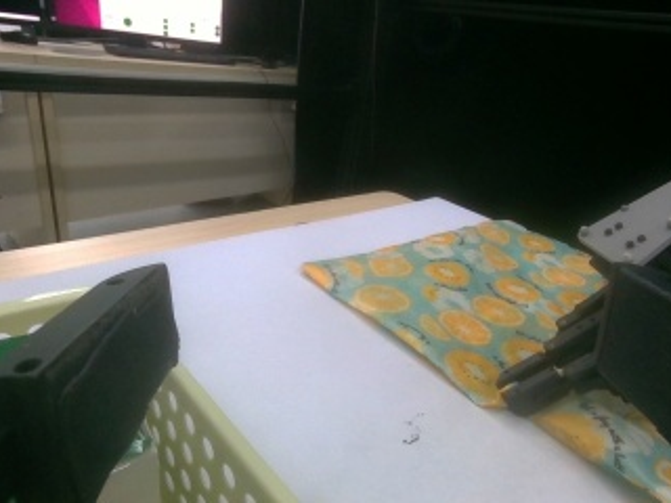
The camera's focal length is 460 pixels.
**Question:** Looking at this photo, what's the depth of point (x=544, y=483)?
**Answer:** 25.8 cm

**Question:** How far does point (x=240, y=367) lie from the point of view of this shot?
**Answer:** 31.2 cm

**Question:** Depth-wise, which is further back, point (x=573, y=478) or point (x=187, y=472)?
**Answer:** point (x=573, y=478)

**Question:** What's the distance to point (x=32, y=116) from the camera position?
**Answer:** 126.3 cm

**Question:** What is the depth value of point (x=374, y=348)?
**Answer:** 35.0 cm

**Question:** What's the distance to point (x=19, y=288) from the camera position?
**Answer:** 36.4 cm

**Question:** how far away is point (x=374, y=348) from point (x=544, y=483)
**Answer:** 14.1 cm

